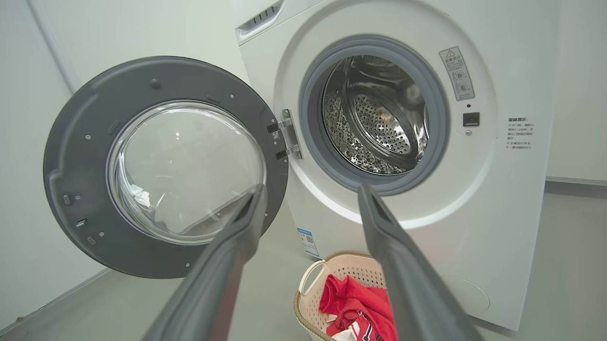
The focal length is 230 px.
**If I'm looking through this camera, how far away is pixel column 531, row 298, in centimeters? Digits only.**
52.8

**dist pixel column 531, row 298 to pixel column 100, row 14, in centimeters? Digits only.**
180.5

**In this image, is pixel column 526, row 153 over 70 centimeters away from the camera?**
no

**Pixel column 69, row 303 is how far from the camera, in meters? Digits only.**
1.035

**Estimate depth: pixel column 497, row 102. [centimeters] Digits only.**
31.7

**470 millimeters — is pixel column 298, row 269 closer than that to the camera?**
no

